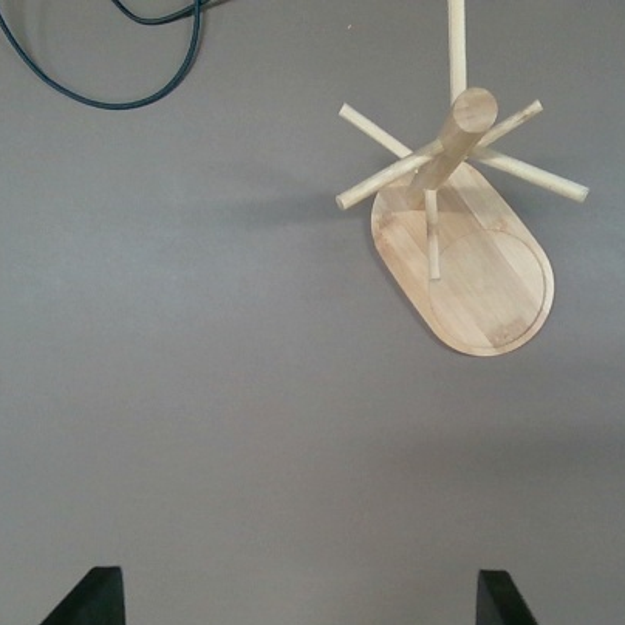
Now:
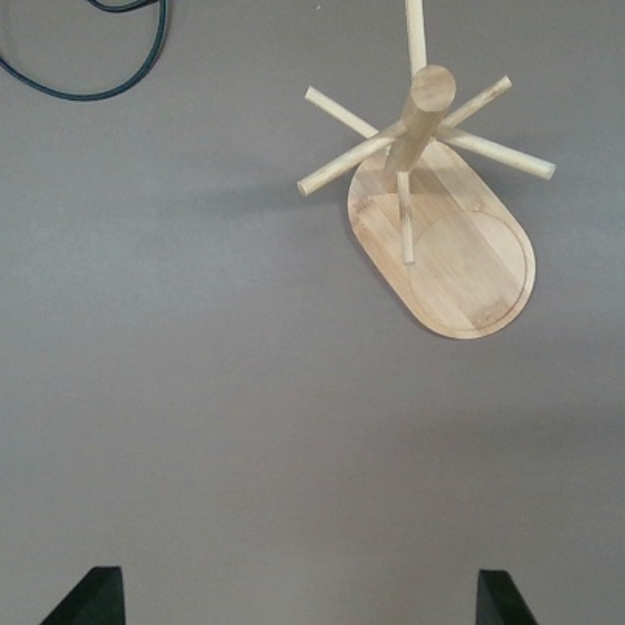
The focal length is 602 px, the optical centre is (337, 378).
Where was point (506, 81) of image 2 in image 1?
[537, 105]
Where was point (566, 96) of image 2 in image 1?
[589, 122]
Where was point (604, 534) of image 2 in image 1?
[614, 555]
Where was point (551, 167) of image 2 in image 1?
[585, 191]
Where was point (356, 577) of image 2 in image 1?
[366, 590]
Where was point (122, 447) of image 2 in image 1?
[138, 453]
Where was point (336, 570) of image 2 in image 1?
[346, 582]
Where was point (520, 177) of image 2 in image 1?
[547, 198]
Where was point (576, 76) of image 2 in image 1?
[599, 102]
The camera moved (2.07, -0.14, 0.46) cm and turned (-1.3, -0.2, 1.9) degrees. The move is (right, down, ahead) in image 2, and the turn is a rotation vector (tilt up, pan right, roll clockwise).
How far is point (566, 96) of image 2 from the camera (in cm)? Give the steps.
In image 1: (589, 122)
Lens distortion: small
Without the rotation = (589, 122) rotated by (1.3, 0.2, -1.9) degrees = (585, 97)
Disparity in x = 585 − 566 = 19 px
Pixels from centre = 585 − 337 = 248 px
Depth = (focal length × move right − pixels from centre × move ahead) ÷ disparity = (602 × 2.07 − 248 × 0.46) ÷ 19 = (1246.14 − 114.08) ÷ 19 = 1132.06 ÷ 19 = 59.6 cm
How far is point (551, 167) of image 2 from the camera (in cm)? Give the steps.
In image 1: (585, 191)
Lens distortion: small
Without the rotation = (585, 191) rotated by (1.3, 0.2, -1.9) degrees = (583, 167)
Disparity in x = 583 − 551 = 32 px
Pixels from centre = 583 − 337 = 246 px
Depth = (focal length × move right − pixels from centre × move ahead) ÷ disparity = (602 × 2.07 − 246 × 0.46) ÷ 32 = (1246.14 − 113.16) ÷ 32 = 1132.98 ÷ 32 = 35.4 cm
